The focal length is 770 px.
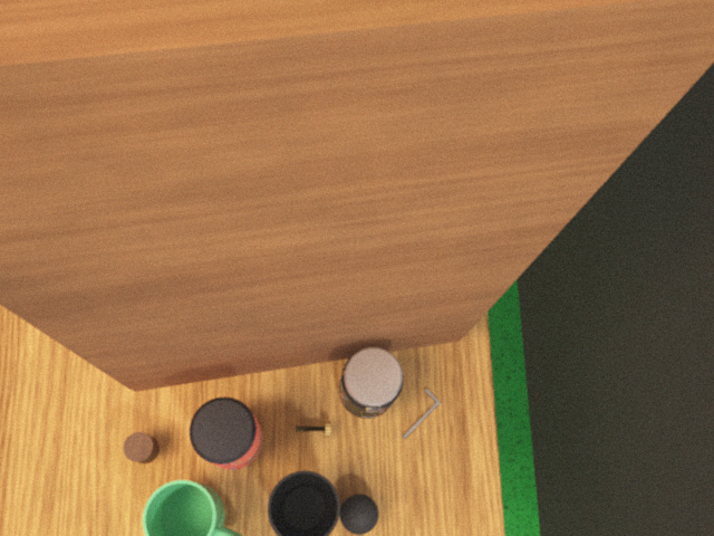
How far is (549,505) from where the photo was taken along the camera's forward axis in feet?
4.982

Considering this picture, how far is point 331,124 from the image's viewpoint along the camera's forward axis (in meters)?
0.342

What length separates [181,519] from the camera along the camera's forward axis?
0.846 metres

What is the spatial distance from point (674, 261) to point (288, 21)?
842 mm

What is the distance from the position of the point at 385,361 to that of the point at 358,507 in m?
0.163

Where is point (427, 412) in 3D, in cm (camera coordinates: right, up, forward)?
(8.3, -16.9, 89.6)

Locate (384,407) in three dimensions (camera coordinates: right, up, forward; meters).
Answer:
(0.029, -0.147, 0.810)

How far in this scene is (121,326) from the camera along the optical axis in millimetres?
607

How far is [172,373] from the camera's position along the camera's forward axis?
0.821 metres

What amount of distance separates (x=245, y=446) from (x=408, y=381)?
0.232 metres

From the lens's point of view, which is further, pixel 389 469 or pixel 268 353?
pixel 389 469

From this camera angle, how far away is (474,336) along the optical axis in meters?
0.931

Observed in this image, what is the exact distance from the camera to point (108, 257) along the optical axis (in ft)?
1.495

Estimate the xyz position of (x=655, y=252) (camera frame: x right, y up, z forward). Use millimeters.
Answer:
(409, 21, 1045)

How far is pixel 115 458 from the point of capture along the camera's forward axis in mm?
865

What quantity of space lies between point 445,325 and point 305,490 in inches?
9.69

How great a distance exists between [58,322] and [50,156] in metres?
0.269

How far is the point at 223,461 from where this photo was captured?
0.755 m

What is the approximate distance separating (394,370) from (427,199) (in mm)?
382
